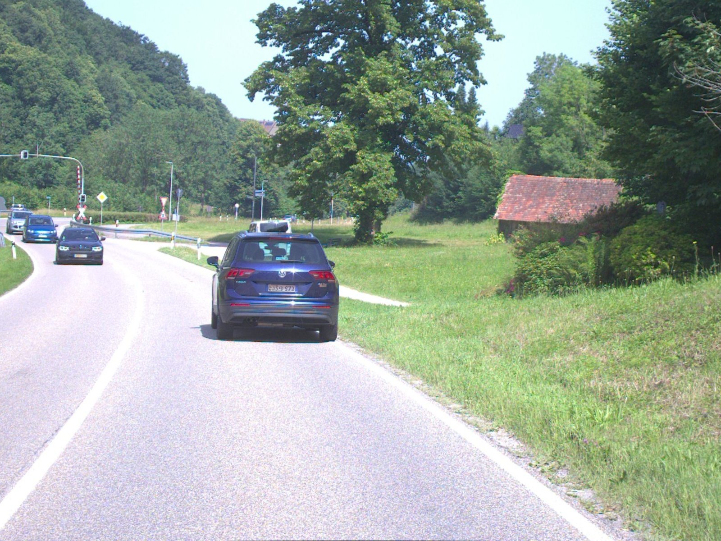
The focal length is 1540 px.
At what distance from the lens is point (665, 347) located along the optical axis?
15.1 metres

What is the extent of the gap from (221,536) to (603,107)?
22.9 m

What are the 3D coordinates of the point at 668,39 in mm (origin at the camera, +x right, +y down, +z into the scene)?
(5832, -4354, 29323)

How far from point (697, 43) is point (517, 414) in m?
17.7

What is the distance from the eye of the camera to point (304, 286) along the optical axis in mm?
21973

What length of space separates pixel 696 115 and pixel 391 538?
22.0 metres

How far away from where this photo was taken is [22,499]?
8974 millimetres

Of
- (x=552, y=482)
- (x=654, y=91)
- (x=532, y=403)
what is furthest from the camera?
(x=654, y=91)

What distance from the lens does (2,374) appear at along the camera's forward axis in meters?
17.0

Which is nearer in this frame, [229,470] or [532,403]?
[229,470]

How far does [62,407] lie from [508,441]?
4.18 metres

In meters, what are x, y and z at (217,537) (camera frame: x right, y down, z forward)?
(-0.73, 1.36, 7.93)

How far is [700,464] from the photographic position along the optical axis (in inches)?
370

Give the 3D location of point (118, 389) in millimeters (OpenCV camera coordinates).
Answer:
(-2423, 1187, 15437)

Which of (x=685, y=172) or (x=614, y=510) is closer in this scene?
(x=614, y=510)

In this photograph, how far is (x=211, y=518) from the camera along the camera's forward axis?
28.1 feet

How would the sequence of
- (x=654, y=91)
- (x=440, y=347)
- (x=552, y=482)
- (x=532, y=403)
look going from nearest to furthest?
(x=552, y=482) → (x=532, y=403) → (x=440, y=347) → (x=654, y=91)

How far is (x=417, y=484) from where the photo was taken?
9931 millimetres

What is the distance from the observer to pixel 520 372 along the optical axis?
50.9ft

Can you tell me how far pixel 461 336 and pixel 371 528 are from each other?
40.5 ft

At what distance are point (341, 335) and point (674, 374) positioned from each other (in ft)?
29.5

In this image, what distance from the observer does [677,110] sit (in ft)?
92.9

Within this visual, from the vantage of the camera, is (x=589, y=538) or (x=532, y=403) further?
(x=532, y=403)
